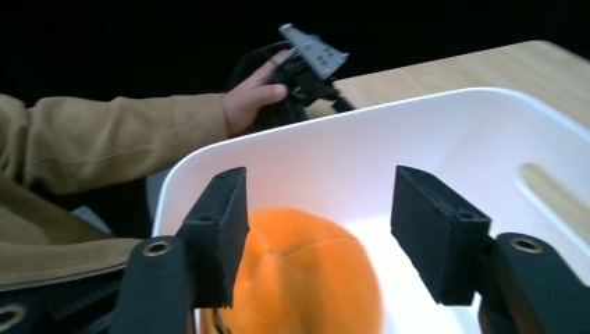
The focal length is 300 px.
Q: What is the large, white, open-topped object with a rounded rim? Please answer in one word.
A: Bin
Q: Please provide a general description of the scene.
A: Two dark gripper jaws are positioned over a white bin that contains a rounded, bright orange object. Beyond the bin, a person wearing a tan sleeve is holding a black device with a grey metal plate. A light wooden surface is visible on the right, and the background is dark.
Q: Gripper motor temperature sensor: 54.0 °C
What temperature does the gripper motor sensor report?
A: The gripper motor sensor reports a temperature of 54.0 °C.
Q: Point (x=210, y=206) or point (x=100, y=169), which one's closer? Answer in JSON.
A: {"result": "point (x=210, y=206)"}
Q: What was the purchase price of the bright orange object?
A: The price of the orange object cannot be determined from the photo.
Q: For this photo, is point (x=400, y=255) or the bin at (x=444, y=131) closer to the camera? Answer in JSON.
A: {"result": "bin at (x=444, y=131)"}
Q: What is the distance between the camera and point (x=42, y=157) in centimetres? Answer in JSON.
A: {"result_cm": 33.9}
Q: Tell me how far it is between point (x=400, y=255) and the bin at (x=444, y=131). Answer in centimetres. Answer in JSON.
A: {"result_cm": 12.4}
